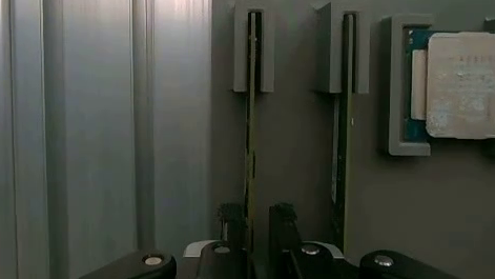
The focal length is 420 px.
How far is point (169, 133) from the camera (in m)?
0.18
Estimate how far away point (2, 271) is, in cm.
18.5
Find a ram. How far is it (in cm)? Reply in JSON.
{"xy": [251, 101], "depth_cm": 15.7}
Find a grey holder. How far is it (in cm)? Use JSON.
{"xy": [439, 216], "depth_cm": 18.0}
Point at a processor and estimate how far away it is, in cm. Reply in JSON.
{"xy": [472, 86], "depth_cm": 16.6}
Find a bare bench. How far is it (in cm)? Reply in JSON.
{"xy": [104, 91], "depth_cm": 18.4}
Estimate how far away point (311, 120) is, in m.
0.18
